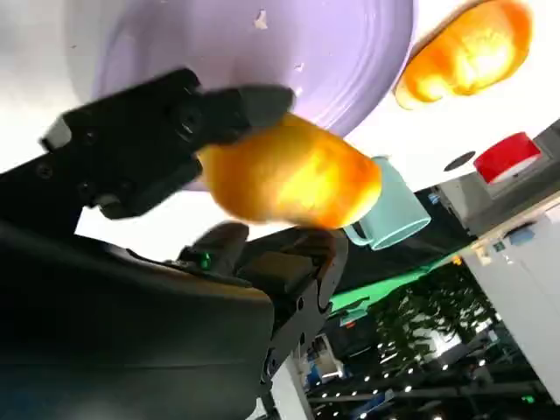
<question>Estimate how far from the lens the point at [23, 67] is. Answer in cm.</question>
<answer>Approximately 16 centimetres.</answer>
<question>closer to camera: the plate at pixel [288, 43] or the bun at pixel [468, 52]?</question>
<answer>The plate.</answer>
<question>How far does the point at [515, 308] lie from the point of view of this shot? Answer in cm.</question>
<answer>Approximately 209 centimetres.</answer>
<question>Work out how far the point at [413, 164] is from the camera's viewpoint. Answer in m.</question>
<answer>Approximately 0.50 metres.</answer>
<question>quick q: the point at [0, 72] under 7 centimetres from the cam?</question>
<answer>No.</answer>
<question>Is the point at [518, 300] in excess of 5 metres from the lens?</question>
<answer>No.</answer>
